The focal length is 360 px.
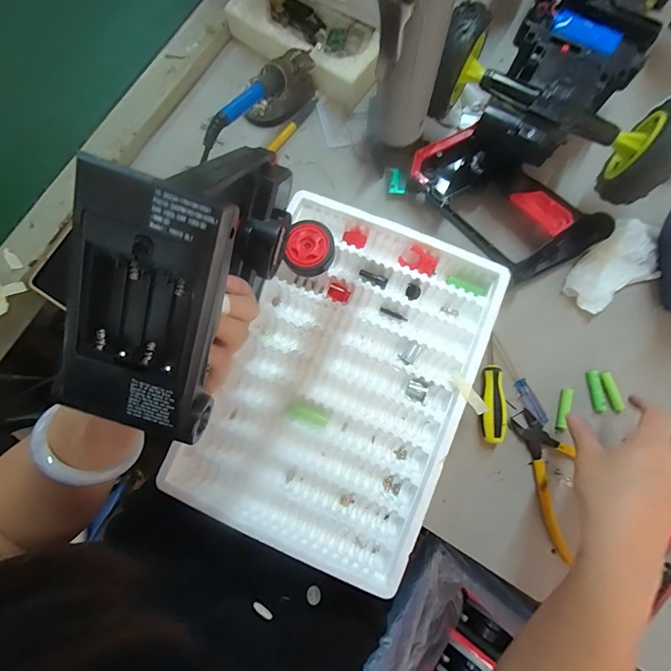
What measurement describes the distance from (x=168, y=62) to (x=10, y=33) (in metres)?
0.529

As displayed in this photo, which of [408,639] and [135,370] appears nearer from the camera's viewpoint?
[135,370]

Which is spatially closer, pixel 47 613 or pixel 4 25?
pixel 47 613

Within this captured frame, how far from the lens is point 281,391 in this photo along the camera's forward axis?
0.382 metres

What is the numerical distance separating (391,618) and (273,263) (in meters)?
0.555

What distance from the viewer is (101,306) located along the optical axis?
176 mm

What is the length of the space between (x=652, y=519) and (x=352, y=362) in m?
0.271

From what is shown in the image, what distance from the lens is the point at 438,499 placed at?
0.378 metres

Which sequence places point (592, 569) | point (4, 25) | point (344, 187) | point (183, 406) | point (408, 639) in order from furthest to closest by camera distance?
point (4, 25) > point (408, 639) > point (344, 187) > point (592, 569) > point (183, 406)

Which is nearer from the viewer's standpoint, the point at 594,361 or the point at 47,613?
the point at 47,613

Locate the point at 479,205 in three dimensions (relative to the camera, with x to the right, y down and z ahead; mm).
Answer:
(175, -158, 438)

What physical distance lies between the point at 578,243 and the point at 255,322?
369 millimetres

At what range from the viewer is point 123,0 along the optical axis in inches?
30.83

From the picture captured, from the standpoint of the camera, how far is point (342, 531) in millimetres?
370

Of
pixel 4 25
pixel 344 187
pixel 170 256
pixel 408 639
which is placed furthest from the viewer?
pixel 4 25

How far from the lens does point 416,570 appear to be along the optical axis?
1.805 ft

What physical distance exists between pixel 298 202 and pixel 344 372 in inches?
7.78

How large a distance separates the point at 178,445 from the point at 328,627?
25.3 cm

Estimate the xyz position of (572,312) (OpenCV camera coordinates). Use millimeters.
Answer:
(270, -26, 411)

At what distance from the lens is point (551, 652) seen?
0.876ft

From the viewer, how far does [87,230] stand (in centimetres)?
15.8

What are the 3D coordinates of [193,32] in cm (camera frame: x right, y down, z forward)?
(-18.5, -39.4, 46.9)

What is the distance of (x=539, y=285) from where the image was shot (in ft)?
1.376
